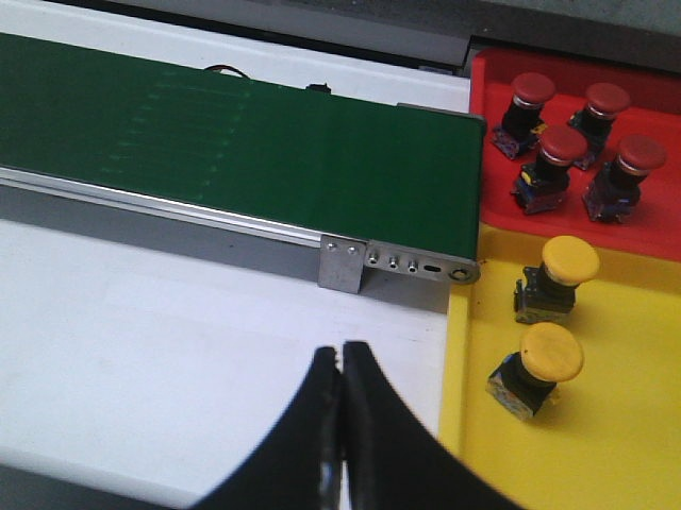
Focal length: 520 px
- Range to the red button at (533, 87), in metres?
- 0.47 m
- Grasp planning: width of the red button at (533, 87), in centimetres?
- 4 cm
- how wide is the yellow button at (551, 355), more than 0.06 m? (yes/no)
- no
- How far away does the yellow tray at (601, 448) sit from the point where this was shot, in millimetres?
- 362 mm
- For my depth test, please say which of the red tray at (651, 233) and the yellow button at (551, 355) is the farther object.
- the red tray
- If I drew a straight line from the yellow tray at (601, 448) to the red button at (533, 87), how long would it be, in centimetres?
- 30 cm
